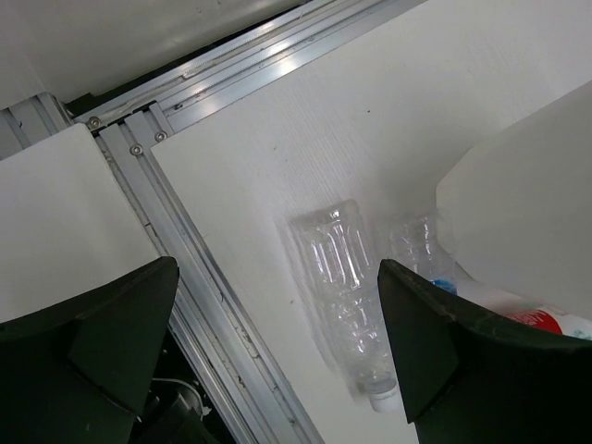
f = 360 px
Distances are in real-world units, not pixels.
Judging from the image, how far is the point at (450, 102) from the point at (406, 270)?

354 millimeters

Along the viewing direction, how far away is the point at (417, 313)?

103 millimeters

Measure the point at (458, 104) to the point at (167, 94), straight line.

326 millimeters

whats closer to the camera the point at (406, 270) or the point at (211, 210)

the point at (406, 270)

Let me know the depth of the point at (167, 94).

396 millimeters

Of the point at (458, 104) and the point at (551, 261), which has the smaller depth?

the point at (551, 261)

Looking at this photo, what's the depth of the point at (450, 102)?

410 millimeters

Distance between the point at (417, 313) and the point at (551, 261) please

192 millimeters

